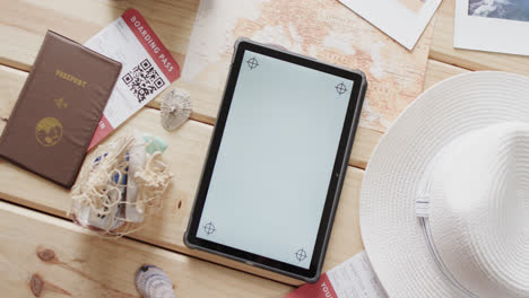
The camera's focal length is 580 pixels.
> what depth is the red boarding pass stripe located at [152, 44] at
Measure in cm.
approximately 69.6 cm
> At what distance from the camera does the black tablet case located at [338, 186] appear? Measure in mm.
approximately 663 mm
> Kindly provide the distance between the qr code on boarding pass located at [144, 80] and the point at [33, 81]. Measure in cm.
approximately 12.8 cm
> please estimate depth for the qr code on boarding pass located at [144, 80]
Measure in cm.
approximately 69.3 cm
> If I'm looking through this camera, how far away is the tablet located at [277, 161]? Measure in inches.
approximately 26.1 in
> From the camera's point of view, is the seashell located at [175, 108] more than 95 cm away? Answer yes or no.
no
